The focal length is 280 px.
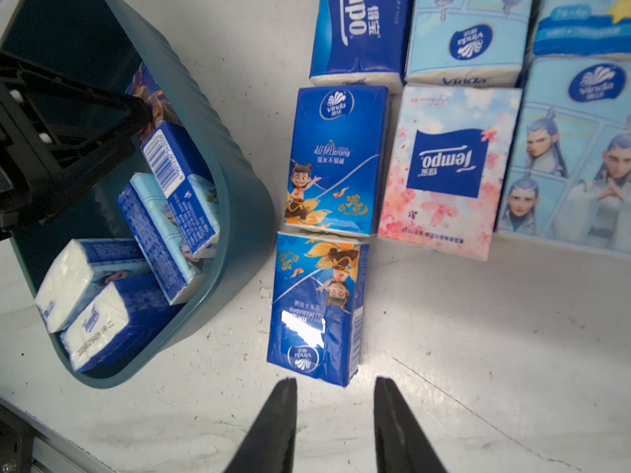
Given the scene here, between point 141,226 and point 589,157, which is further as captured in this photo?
point 141,226

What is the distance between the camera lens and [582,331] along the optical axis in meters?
0.130

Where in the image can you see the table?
(509,352)

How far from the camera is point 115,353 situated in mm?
163

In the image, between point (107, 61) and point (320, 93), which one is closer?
point (320, 93)

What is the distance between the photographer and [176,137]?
16.5cm

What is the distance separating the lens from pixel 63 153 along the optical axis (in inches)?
6.29

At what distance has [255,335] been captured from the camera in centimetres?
20.7

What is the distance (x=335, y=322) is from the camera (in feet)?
0.494

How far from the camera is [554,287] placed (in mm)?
134

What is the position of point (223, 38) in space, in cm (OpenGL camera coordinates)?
(-6.8, 13.9, -21.7)

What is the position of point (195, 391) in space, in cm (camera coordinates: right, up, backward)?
(-9.5, -11.5, -23.2)

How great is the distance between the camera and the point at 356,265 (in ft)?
0.485

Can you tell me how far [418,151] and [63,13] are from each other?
27.5 cm

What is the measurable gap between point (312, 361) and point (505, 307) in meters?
0.107

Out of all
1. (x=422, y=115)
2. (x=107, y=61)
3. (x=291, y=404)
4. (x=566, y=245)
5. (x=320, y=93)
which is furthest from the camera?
(x=107, y=61)

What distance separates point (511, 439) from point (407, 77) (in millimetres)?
184

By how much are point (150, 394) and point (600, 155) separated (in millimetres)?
333
